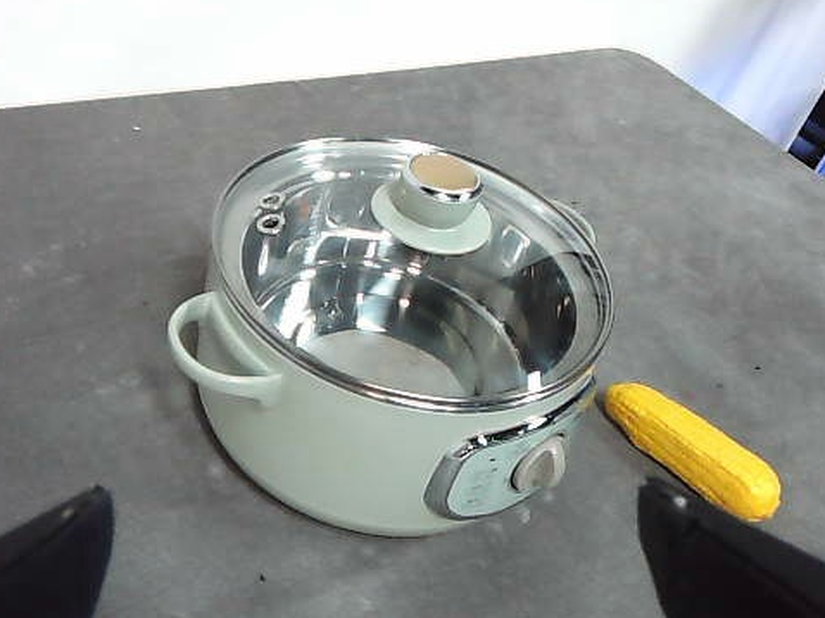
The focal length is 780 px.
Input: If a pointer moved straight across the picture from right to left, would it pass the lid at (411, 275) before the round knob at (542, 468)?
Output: No
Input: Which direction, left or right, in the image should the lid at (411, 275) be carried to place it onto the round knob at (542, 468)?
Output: Right
